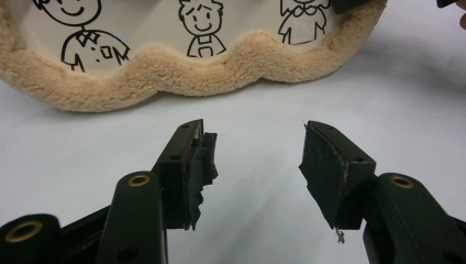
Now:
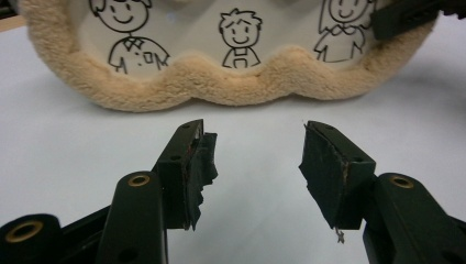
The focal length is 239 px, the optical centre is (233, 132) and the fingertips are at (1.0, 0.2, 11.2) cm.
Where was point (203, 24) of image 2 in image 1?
[162, 12]
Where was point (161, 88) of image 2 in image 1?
[123, 83]
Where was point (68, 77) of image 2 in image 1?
[14, 78]
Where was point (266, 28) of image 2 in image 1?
[228, 12]
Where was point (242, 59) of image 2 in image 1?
[207, 48]
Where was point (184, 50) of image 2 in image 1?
[144, 41]
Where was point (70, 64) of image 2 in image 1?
[14, 63]
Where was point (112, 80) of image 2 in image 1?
[68, 80]
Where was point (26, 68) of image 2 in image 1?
out of view
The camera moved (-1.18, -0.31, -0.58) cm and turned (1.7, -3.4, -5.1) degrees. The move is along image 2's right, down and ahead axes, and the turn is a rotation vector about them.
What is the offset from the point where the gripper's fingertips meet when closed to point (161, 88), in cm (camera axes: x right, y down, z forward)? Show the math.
Same point in image 1: (123, 83)
Lens distortion: small
With the camera's turn undone = (123, 83) rotated by (-1.7, 3.4, 5.1) degrees = (145, 83)
Parallax in x = 145 − 161 = -16 px
Pixels from centre = 145 − 233 = -88 px
Depth = (focal length × move right − pixels from centre × move ahead) ÷ parallax = (239 × (-1.18) − (-88) × (-0.58)) ÷ (-16) = (-282.02 − 51.04) ÷ (-16) = -333.06 ÷ (-16) = 20.8 cm
Right of the camera = (x − centre x) × depth ÷ focal length = (161 − 233) × 20.8 ÷ 239 = -6.3 cm
Down from the camera = (y − centre y) × depth ÷ focal length = (88 − 132) × 20.8 ÷ 239 = -3.8 cm
From the fingertips = (right, down, depth) − fingertips = (-6.3, -3.8, 20.8) − (1.0, 0.2, 11.2) = (-7.3, -4.0, 9.6) cm
Between the fingers? no
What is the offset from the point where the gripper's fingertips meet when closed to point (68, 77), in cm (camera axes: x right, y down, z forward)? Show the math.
Same point in image 1: (14, 78)
Lens distortion: small
With the camera's turn undone = (14, 78) rotated by (-1.7, 3.4, 5.1) degrees = (45, 70)
Parallax in x = 45 − 68 = -23 px
Pixels from centre = 45 − 233 = -188 px
Depth = (focal length × move right − pixels from centre × move ahead) ÷ parallax = (239 × (-1.18) − (-188) × (-0.58)) ÷ (-23) = (-282.02 − 109.04) ÷ (-23) = -391.06 ÷ (-23) = 17.0 cm
Right of the camera = (x − centre x) × depth ÷ focal length = (68 − 233) × 17.0 ÷ 239 = -11.7 cm
Down from the camera = (y − centre y) × depth ÷ focal length = (77 − 132) × 17.0 ÷ 239 = -3.9 cm
From the fingertips = (right, down, depth) − fingertips = (-11.7, -3.9, 17.0) − (1.0, 0.2, 11.2) = (-12.7, -4.1, 5.8) cm
Between the fingers? no
